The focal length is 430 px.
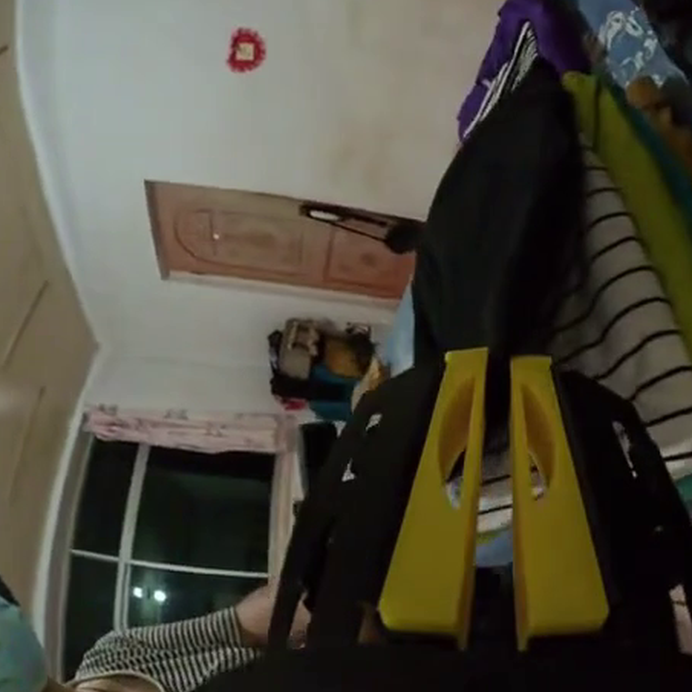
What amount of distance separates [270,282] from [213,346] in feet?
3.349

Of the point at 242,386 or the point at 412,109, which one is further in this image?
the point at 242,386

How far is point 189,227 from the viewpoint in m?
3.298

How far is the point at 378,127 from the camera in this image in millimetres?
2514

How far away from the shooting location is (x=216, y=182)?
291.0 centimetres

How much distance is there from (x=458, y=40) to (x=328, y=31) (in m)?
0.711

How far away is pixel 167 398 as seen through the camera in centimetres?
424.0

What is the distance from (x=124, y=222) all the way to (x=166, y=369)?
1651 mm

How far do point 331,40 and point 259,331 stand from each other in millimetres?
2634

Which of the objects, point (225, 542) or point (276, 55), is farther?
point (225, 542)

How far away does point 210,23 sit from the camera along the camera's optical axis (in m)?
2.019

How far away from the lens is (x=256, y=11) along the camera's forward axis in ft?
6.443

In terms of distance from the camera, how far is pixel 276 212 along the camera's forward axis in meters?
3.142

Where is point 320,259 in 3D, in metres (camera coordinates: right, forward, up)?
(-0.221, 3.505, 0.689)

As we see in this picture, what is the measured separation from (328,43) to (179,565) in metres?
4.162

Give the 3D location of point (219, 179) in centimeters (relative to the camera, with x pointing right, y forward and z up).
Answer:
(-91.7, 288.7, 111.2)

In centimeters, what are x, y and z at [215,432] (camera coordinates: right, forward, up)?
(-125.7, 403.4, -77.6)

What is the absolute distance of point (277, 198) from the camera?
3040mm

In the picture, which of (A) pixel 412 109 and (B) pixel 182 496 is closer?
(A) pixel 412 109

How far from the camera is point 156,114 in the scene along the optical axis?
8.121ft

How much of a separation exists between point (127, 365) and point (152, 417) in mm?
697
